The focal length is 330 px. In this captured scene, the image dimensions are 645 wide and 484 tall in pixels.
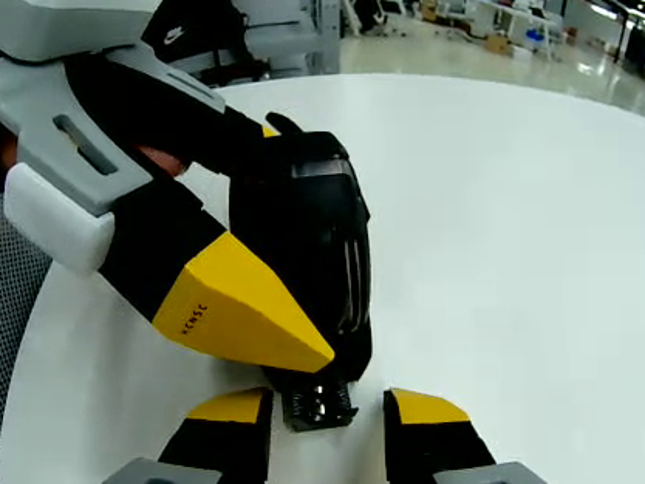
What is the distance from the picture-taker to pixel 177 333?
3.18 inches

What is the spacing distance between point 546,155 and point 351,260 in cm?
29.8

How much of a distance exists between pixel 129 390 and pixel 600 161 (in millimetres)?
480

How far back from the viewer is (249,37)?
0.917 m

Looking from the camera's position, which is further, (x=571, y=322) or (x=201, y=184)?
(x=201, y=184)

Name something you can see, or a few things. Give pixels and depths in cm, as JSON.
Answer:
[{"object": "blade hook", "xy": [322, 401], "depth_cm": 12.2}, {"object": "tape measure", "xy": [319, 240], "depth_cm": 10.8}]

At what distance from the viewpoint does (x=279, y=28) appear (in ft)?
3.255

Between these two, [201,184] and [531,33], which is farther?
[531,33]

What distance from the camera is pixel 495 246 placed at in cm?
19.8

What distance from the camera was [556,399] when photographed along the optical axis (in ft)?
0.405

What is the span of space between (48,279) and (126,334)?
0.340ft

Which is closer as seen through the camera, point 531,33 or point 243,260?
point 243,260

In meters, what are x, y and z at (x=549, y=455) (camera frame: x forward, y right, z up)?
(0.104, 0.108, -0.105)

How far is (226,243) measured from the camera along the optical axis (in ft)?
0.281

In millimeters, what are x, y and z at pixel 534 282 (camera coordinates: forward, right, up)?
(176, 134, -27)

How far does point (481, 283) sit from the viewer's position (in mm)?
179

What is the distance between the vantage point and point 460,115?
334 mm

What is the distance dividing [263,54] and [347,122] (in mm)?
738
